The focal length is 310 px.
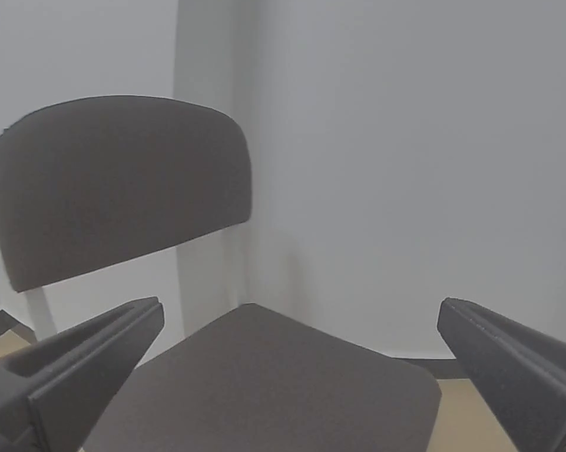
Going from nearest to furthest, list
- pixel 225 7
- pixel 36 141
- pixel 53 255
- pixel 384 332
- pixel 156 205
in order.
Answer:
1. pixel 36 141
2. pixel 53 255
3. pixel 156 205
4. pixel 225 7
5. pixel 384 332

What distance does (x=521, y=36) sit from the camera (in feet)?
1.629

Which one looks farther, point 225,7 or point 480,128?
point 480,128

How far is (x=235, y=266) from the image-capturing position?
22.96 inches

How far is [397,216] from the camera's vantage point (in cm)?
72.9

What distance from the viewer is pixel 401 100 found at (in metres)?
0.622

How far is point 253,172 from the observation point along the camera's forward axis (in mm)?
760

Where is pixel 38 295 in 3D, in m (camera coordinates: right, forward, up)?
(-0.274, 0.296, -0.093)

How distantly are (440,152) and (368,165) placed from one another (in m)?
0.175

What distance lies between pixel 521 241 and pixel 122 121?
0.919 meters

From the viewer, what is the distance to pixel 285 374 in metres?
0.429

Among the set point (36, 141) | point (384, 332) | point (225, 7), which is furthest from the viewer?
point (384, 332)

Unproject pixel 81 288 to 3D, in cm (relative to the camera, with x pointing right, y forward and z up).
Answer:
(-48.5, 67.6, -17.1)

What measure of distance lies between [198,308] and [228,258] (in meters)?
0.184

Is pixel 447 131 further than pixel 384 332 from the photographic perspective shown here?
No

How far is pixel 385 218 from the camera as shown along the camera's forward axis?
0.736 metres

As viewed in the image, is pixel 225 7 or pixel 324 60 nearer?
pixel 225 7

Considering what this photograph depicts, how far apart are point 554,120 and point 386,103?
44.6cm

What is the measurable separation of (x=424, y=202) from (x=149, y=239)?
2.012 ft

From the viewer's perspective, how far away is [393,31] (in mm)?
564

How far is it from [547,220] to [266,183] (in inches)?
29.97

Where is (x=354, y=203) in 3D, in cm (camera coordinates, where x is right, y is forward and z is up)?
(17.5, 73.9, 5.3)

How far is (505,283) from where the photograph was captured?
73.7 cm
